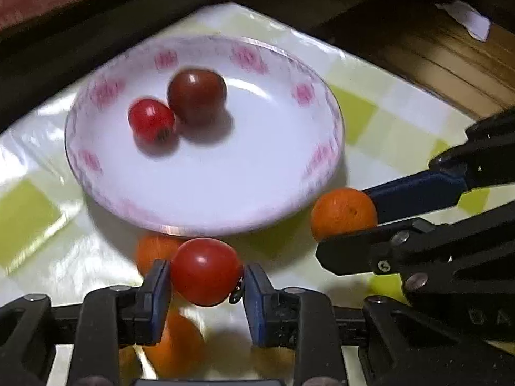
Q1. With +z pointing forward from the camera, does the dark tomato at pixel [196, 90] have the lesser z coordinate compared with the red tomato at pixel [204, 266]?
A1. No

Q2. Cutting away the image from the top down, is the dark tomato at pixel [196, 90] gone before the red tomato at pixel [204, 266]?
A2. Yes

